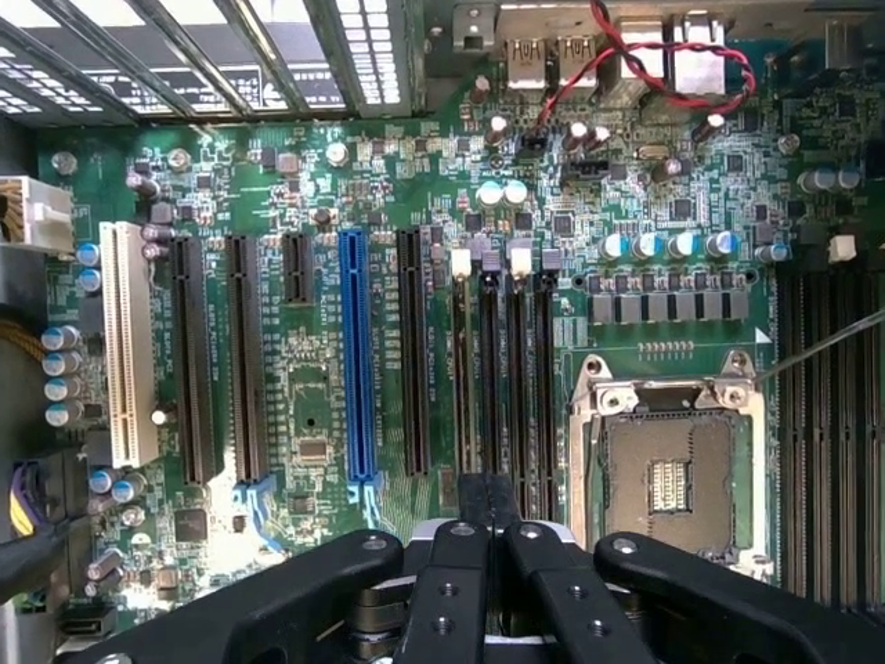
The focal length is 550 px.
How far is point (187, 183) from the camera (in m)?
0.203
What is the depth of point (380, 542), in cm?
10.5
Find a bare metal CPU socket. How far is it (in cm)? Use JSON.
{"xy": [669, 464], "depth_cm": 20.9}
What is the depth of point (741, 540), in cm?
21.1
